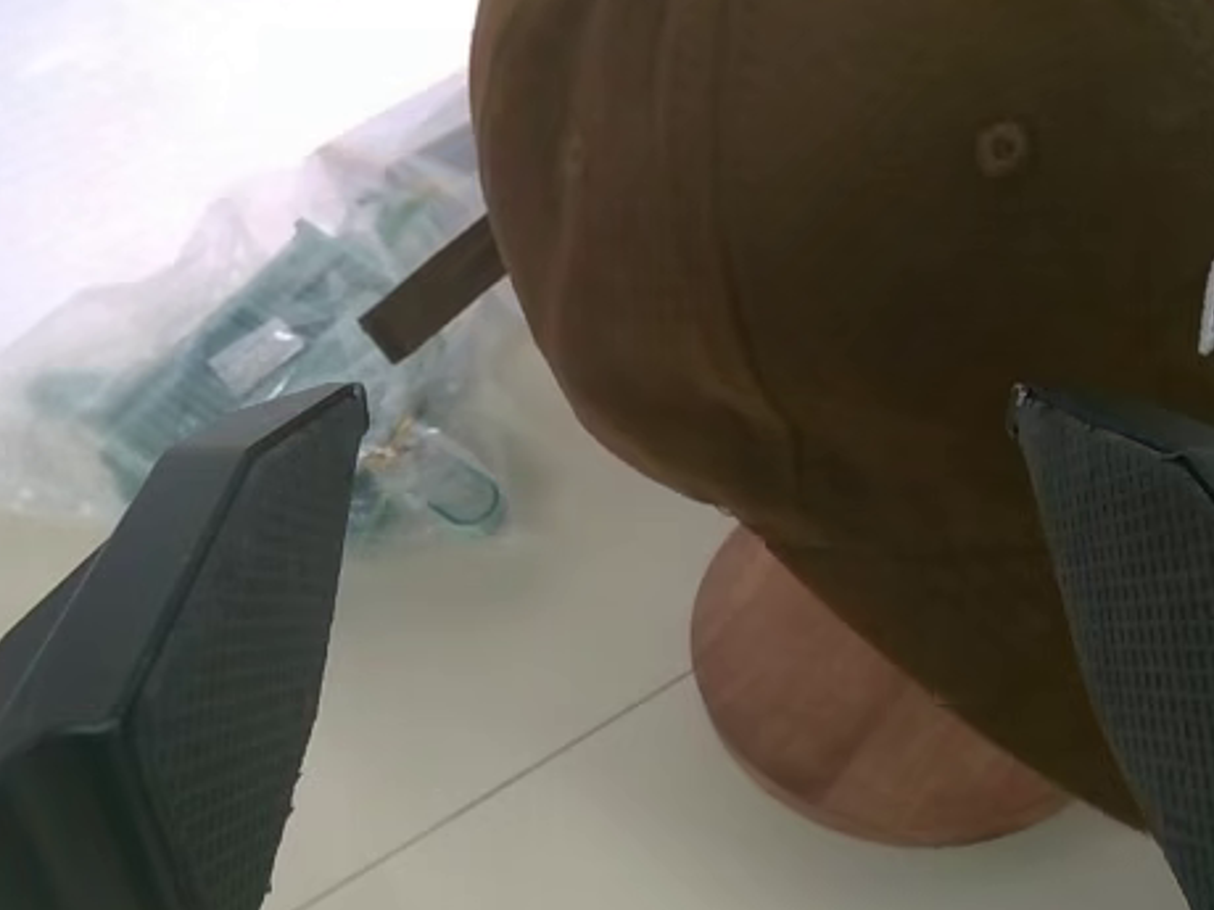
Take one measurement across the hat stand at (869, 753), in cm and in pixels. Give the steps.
True size ~ 11.0 cm
Edges: (695, 610), (974, 840)
Size in pixels = sqrt((974 - 695)**2 + (840 - 610)**2) = 362 px
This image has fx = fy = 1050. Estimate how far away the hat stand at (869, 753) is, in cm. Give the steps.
Distance = focal length * true size / size in pixels = 1050 * 11.0 / 362 = 31.9 cm
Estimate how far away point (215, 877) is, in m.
0.067
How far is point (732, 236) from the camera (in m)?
0.142
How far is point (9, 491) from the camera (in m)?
0.481
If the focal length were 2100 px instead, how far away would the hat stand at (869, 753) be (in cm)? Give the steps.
Distance = focal length * true size / size in pixels = 2100 * 11.0 / 362 = 63.8 cm
